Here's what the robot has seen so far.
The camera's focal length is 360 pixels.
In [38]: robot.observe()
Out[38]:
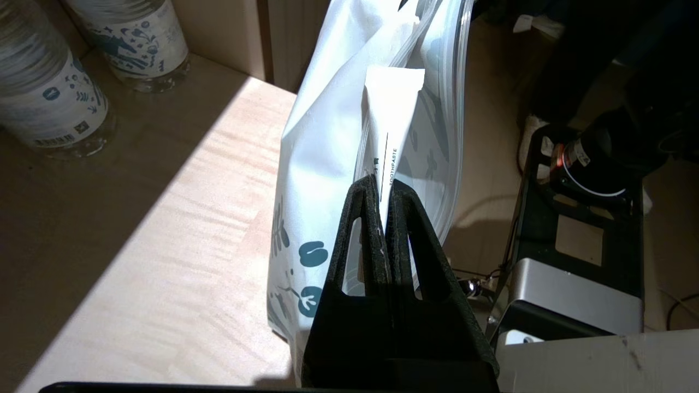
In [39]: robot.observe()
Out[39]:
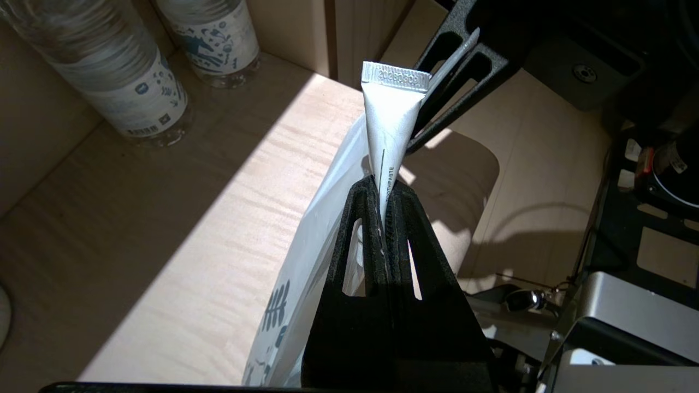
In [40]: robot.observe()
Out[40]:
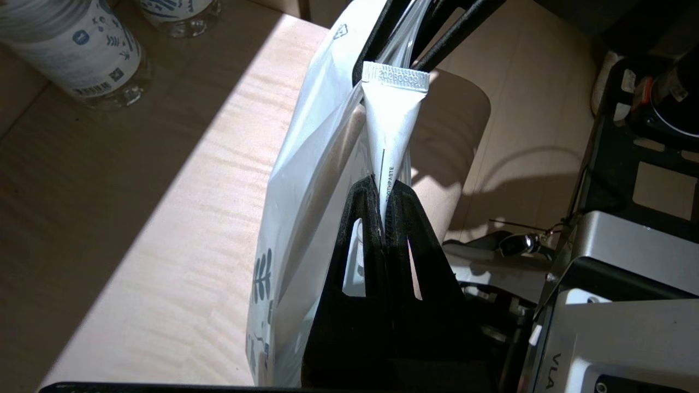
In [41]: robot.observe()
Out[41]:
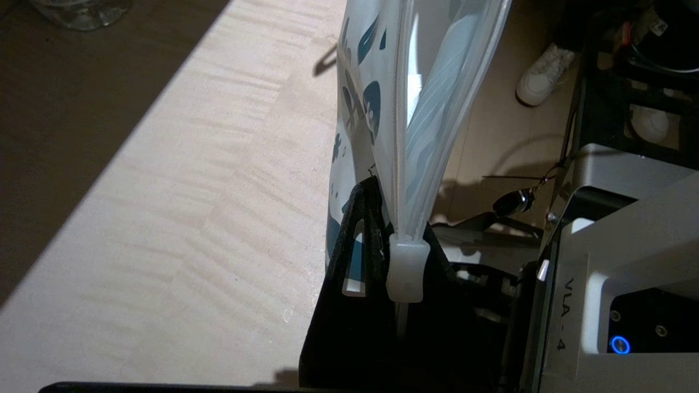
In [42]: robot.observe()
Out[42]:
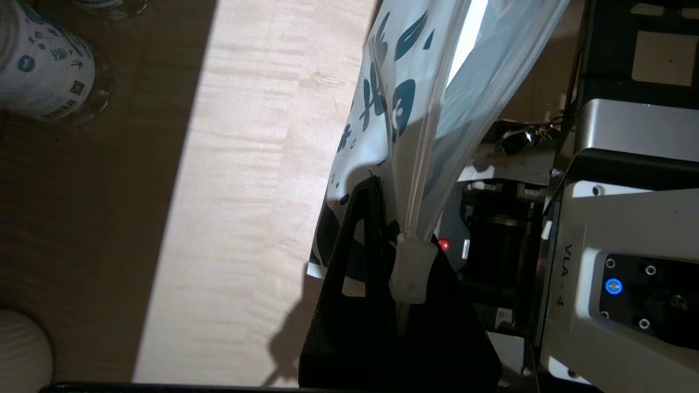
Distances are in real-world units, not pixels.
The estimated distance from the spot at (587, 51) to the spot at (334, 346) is 42.5 cm.
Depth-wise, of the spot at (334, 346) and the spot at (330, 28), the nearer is the spot at (334, 346).
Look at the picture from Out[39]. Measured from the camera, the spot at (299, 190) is 30.8 cm away.
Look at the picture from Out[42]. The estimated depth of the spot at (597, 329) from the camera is 28.0 cm.
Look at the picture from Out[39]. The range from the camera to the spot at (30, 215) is 30.0 cm.
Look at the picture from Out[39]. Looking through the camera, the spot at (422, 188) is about 31.0 cm away.
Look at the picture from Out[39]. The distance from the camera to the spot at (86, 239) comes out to 29.0 cm.
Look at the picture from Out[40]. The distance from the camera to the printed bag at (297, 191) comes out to 14.7 cm.
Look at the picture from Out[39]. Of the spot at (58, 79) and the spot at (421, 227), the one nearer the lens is the spot at (421, 227).
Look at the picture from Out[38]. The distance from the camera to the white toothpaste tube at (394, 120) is 11.4 cm.
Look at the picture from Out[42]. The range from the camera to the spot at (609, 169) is 35.6 cm.
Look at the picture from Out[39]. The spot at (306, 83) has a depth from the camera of 36.0 cm.
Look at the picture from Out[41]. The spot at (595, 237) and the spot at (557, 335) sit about 8.7 cm from each other.
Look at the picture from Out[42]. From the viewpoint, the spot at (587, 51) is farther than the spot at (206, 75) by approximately 8.4 cm.
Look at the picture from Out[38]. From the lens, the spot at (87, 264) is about 26.0 cm away.
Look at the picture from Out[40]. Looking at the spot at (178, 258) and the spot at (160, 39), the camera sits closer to the spot at (178, 258).
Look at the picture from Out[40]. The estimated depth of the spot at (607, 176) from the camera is 37.5 cm.
